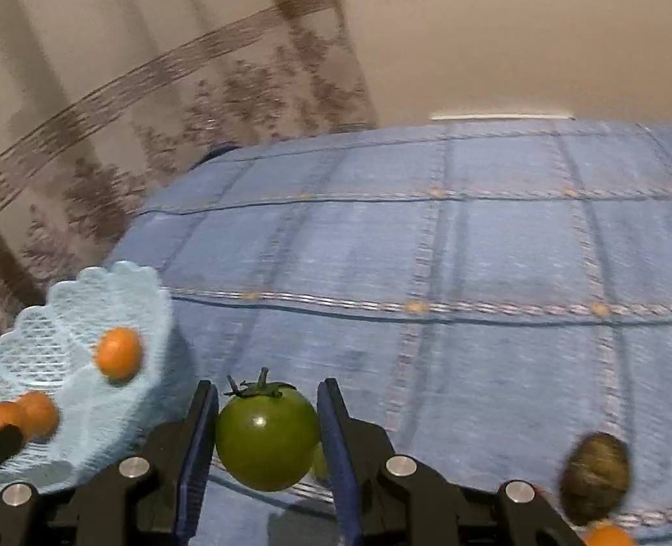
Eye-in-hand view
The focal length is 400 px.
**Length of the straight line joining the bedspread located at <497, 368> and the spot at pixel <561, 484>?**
Straight line: 79 millimeters.

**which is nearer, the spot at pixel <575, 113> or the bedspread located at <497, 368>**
The bedspread located at <497, 368> is in front.

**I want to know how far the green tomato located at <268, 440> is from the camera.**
Roughly 104 millimeters.

